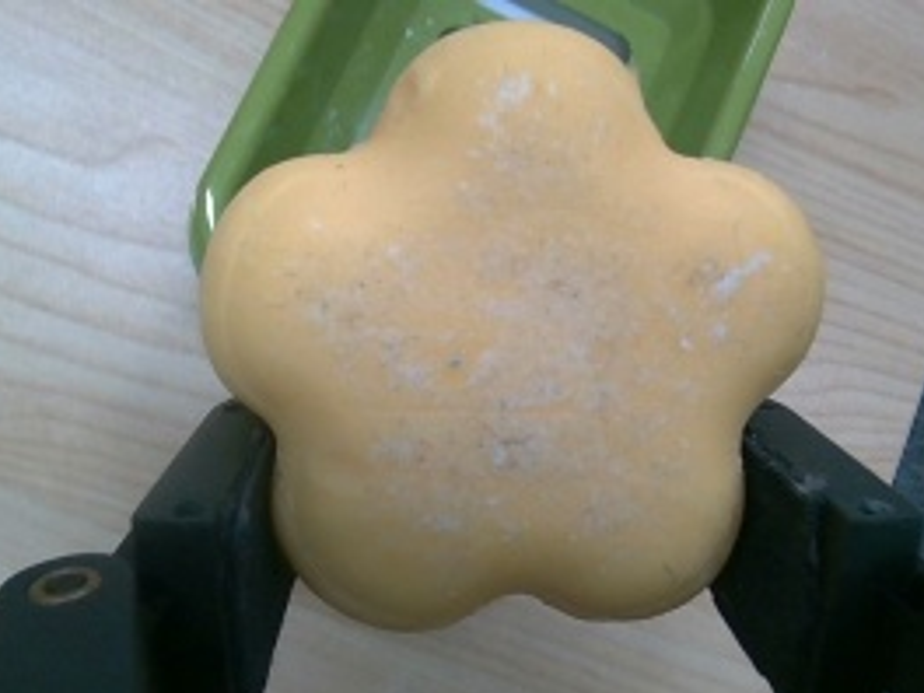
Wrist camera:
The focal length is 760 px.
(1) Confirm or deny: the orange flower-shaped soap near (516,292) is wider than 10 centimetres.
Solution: no
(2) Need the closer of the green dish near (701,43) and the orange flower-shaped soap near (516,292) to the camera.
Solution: Looks like the orange flower-shaped soap.
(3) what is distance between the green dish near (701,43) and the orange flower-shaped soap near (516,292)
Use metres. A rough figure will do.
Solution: 0.13 metres
